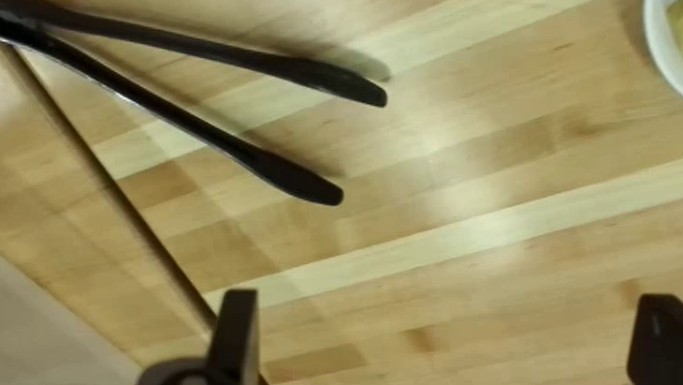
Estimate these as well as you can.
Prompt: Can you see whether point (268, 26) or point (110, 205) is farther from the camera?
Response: point (110, 205)

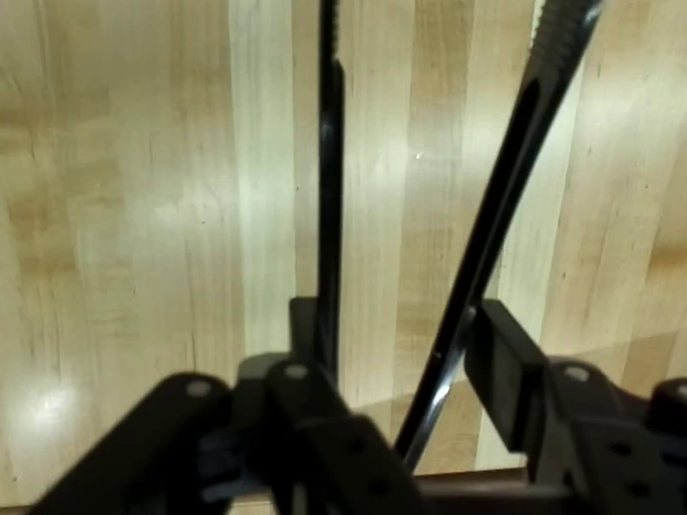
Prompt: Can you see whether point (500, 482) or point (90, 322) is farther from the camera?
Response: point (500, 482)

